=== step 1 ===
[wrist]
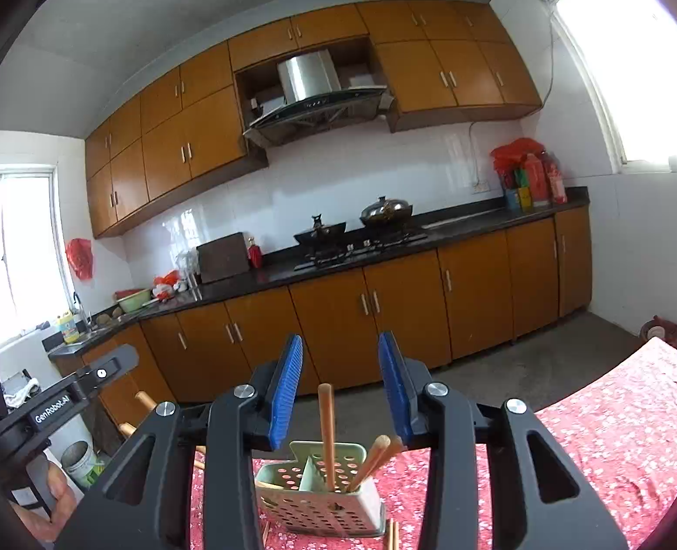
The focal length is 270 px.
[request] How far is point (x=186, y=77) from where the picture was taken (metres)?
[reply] Approx. 1.26 meters.
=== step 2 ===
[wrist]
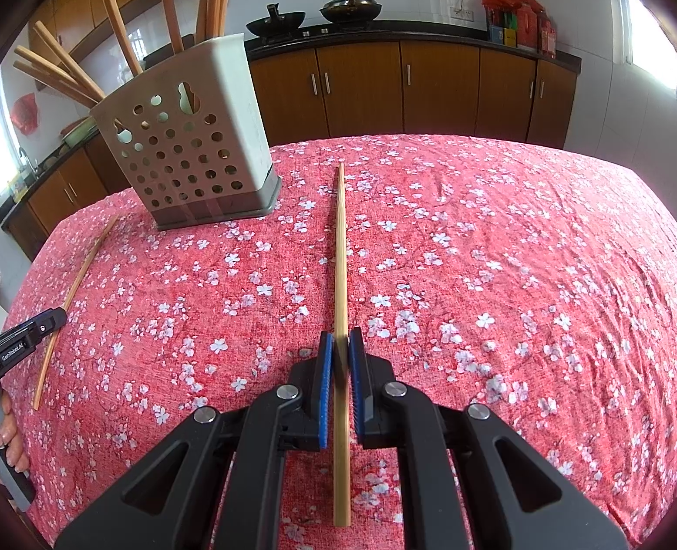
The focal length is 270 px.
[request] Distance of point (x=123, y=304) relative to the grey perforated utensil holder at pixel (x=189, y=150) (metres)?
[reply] Approx. 0.13 meters.
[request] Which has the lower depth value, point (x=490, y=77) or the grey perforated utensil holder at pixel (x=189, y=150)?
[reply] The grey perforated utensil holder at pixel (x=189, y=150).
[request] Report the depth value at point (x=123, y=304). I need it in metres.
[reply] Approx. 0.16 meters.
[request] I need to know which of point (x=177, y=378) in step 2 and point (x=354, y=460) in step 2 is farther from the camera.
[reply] Point (x=177, y=378) in step 2.
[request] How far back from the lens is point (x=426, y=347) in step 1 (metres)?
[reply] Approx. 1.36 meters.
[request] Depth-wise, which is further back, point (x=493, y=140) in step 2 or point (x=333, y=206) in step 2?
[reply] Point (x=493, y=140) in step 2.
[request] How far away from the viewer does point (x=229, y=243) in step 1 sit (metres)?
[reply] Approx. 1.81 meters.
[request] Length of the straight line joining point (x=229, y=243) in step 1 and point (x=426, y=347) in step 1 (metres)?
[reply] Approx. 1.47 meters.
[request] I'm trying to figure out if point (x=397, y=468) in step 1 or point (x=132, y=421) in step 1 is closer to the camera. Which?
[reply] Point (x=397, y=468) in step 1.
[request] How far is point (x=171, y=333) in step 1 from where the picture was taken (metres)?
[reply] Approx. 1.42 meters.
